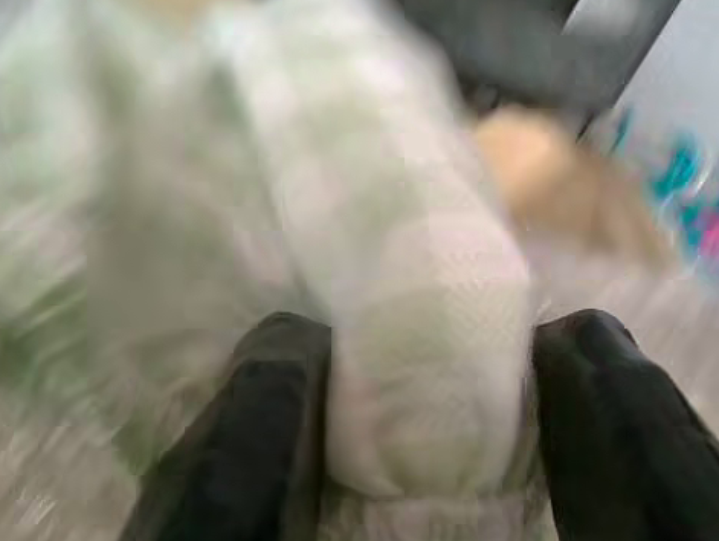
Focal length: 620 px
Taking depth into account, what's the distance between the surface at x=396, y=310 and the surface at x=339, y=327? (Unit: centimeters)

0.9 cm.

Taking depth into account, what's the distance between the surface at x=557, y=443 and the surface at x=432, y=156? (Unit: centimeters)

4.7 cm.

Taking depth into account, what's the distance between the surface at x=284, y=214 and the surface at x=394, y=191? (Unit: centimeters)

2.0 cm.

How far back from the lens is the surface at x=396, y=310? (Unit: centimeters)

8.1 cm.

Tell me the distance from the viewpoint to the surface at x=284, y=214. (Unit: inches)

4.0 in.

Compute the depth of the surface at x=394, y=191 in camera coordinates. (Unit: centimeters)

9.3 cm.

